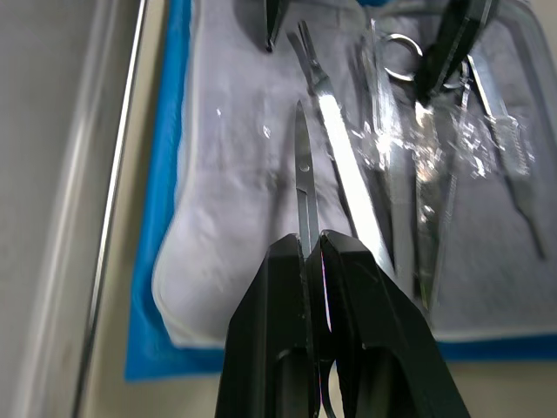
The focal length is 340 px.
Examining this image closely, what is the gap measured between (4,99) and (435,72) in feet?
0.630

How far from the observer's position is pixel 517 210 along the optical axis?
0.148 metres

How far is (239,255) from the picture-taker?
0.128 metres

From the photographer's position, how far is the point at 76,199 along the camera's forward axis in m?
0.137

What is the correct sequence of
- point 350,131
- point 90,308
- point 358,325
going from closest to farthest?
point 358,325 → point 90,308 → point 350,131

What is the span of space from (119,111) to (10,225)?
63mm

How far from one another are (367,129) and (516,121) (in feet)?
0.246

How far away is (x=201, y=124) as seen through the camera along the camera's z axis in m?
0.147

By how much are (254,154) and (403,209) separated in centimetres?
6.7

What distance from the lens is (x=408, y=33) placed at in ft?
0.557

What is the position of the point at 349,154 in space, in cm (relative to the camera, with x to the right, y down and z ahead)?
(3.0, -2.3, 14.5)

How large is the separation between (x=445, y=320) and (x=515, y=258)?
0.141 feet

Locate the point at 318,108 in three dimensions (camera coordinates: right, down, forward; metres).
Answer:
(0.018, -0.044, 0.153)

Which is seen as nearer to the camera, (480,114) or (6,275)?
(6,275)

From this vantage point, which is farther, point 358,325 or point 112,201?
point 112,201

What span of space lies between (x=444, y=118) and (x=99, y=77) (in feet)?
0.522

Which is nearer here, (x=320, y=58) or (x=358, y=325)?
(x=358, y=325)

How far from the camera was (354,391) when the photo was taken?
0.205ft

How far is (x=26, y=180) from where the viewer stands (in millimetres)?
139

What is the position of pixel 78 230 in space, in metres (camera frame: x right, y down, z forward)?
(-0.079, 0.009, 0.134)

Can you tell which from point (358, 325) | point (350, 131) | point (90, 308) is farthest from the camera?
point (350, 131)

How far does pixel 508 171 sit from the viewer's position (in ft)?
0.503

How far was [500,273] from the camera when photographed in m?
0.140
